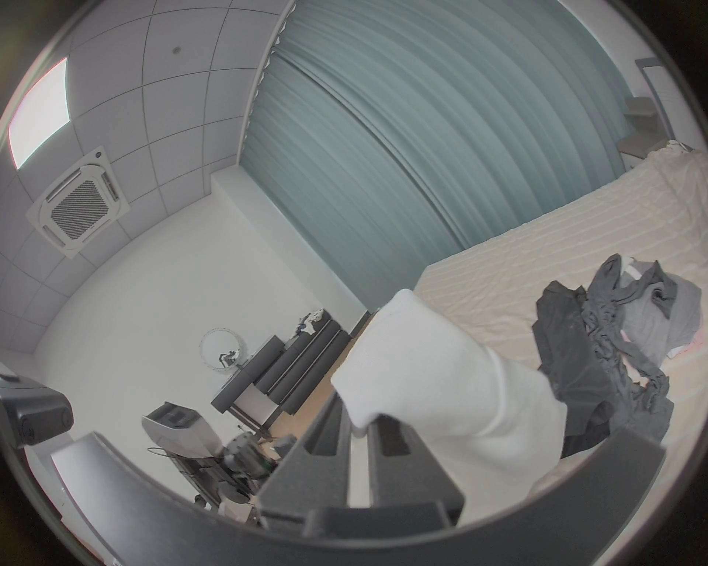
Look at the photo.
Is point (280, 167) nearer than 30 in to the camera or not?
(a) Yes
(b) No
(b)
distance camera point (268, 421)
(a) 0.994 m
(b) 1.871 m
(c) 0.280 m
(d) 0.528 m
(b)
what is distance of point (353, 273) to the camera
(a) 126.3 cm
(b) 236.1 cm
(b)
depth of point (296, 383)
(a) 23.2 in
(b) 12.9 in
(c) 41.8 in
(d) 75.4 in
(d)
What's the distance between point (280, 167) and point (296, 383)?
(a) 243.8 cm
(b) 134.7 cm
(a)
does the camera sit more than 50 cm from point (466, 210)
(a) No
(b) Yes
(b)
